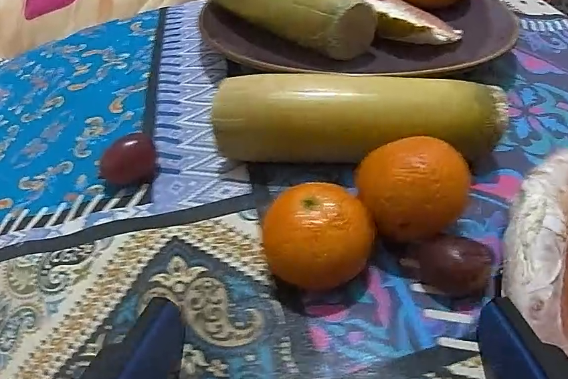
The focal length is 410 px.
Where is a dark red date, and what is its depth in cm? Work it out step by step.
Location: (453, 259)
Opposite edges: (437, 293), (453, 235)
Size in pixels = √((453 − 437)² + (293 − 235)²) = 60 px
Actual size ≈ 1.9 cm
Depth = focal length × actual size ÷ size in pixels = 410 × 1.9 ÷ 60 = 13.0 cm
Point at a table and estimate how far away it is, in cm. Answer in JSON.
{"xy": [16, 135], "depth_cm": 18.3}
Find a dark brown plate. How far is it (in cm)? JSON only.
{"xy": [490, 31], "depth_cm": 22.4}
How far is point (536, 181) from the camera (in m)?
0.125
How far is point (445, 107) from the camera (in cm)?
14.6
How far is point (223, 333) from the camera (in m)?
0.115
